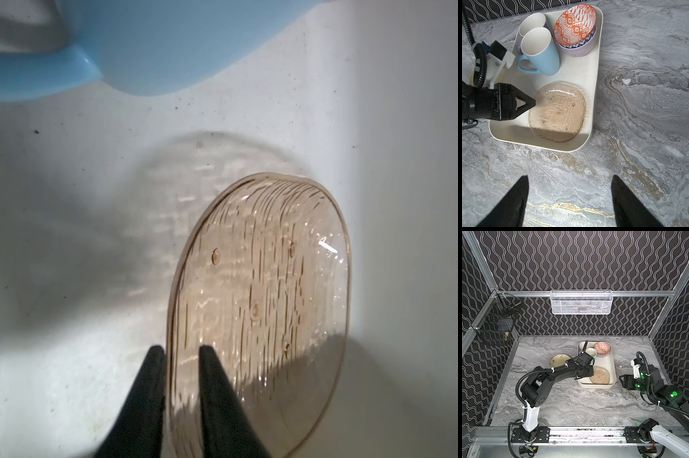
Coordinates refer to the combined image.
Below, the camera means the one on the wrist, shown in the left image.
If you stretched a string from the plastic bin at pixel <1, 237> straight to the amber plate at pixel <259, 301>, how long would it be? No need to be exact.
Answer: 14 cm
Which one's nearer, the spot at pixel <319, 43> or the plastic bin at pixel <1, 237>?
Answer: The plastic bin at pixel <1, 237>
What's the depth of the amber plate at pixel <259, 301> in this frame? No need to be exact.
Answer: 17 cm
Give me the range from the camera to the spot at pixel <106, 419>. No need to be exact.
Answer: 12 cm
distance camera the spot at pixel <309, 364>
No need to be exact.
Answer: 20 cm
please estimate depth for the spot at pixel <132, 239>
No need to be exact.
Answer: 12 cm
